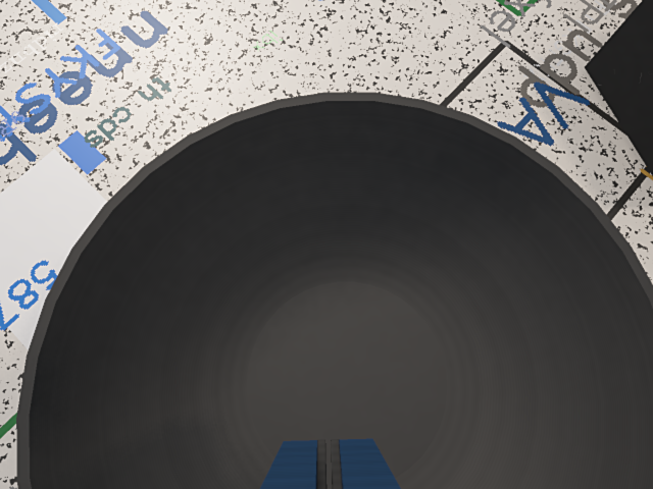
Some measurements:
Prompt: Depth check: which is nearer the camera, the bowl at (x=344, y=312) or the spot at (x=544, y=205)?
Response: spot at (x=544, y=205)

Prompt: What's the distance from my viewpoint to the spot at (x=616, y=13) in millimeters? No need to be exact. Number only.
Response: 208

Prompt: Which is farther away in this picture, the spot at (x=64, y=323) or the spot at (x=144, y=50)?
Response: spot at (x=144, y=50)

